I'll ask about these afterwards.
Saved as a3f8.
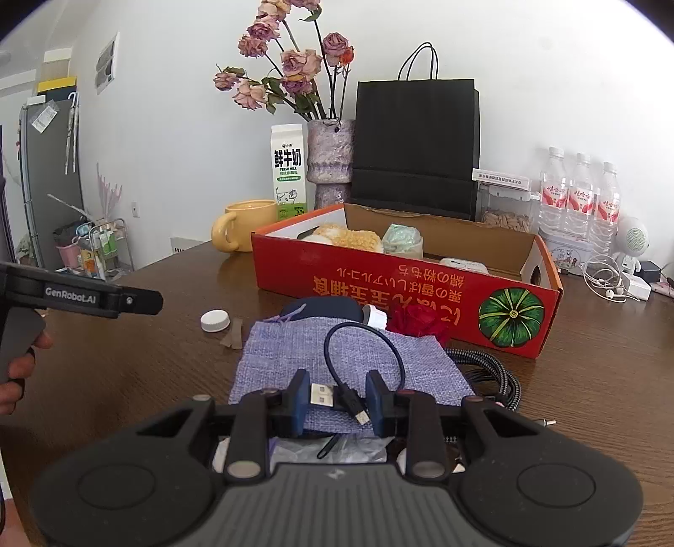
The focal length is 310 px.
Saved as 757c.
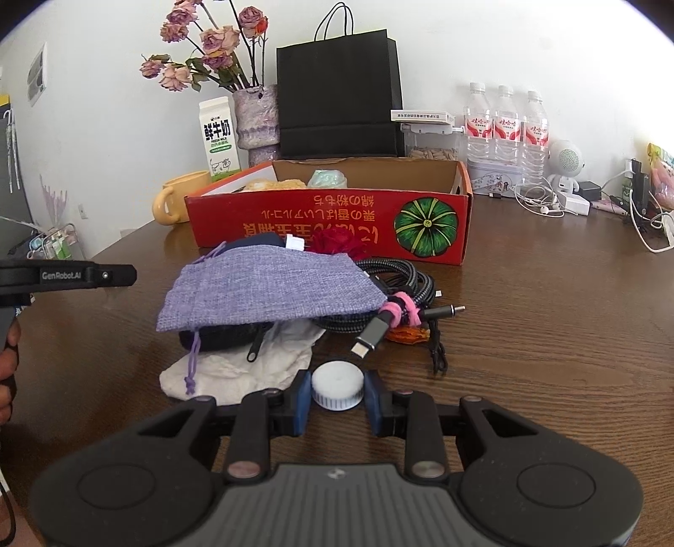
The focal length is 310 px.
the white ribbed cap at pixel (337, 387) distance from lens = 13 cm
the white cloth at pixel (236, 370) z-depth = 17 cm
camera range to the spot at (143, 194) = 99 cm
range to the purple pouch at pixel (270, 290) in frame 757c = 20 cm
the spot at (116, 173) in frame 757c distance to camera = 98 cm
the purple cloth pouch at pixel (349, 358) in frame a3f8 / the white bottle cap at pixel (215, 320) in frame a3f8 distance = 17 cm
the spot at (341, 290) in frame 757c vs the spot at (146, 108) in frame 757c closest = the spot at (341, 290) in frame 757c
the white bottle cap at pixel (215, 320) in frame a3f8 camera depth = 29 cm
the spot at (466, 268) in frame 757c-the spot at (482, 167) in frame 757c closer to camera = the spot at (466, 268) in frame 757c
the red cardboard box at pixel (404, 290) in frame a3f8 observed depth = 28 cm
